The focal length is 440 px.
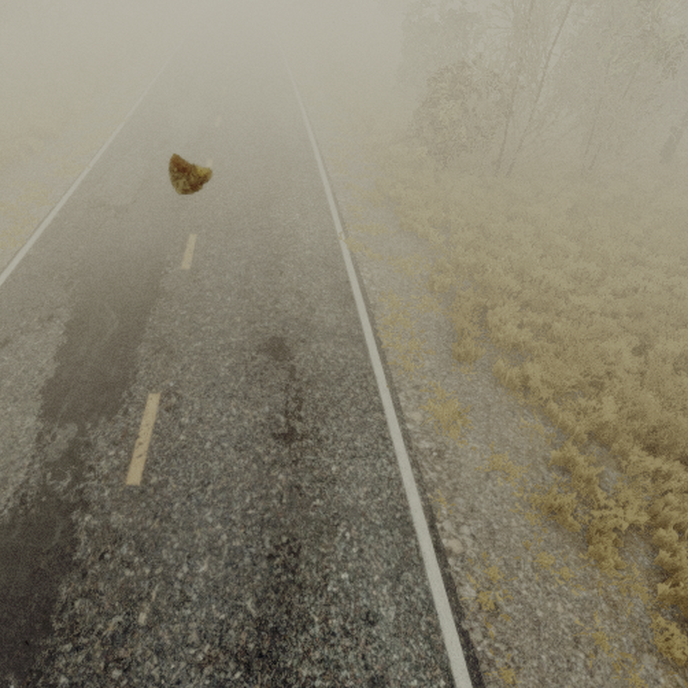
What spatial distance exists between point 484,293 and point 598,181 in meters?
9.35

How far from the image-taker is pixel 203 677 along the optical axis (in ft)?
13.8

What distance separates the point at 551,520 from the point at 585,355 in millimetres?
3230

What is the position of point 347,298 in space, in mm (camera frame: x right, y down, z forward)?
(39, -971, 9105)

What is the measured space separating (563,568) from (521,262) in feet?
24.0

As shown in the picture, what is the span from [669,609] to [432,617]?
9.36 ft

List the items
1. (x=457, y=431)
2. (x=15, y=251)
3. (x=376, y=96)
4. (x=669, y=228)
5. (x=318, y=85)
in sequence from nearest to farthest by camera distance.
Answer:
(x=457, y=431)
(x=15, y=251)
(x=669, y=228)
(x=376, y=96)
(x=318, y=85)

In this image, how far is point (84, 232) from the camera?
9785 millimetres

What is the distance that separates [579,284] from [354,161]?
8694 millimetres

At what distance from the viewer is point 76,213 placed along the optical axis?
34.3 ft

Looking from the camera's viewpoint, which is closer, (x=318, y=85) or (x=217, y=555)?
(x=217, y=555)

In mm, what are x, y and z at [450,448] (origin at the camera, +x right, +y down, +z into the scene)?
(1570, 1564, 6864)

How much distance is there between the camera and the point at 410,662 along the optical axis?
463cm

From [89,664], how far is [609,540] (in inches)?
233

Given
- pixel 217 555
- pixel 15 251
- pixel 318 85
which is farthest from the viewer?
pixel 318 85

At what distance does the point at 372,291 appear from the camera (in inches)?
380

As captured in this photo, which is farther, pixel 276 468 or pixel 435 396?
pixel 435 396

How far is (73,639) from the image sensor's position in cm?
423

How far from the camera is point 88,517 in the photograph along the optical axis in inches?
200

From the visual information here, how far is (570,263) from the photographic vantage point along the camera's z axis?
11.2 meters

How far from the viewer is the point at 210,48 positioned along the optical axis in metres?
28.3

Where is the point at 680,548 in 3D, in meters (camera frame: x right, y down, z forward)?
(4.15, 2.53, 5.98)

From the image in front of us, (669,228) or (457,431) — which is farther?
(669,228)
